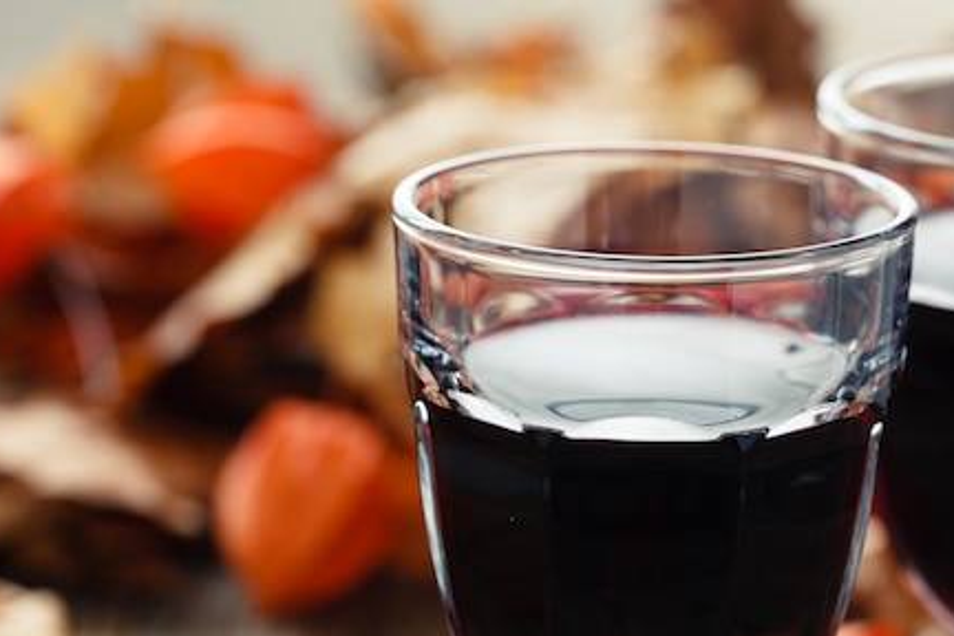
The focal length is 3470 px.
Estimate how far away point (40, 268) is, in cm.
83.9
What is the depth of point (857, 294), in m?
0.500
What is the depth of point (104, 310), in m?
0.827
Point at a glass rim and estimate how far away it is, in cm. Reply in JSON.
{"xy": [643, 261], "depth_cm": 47.9}
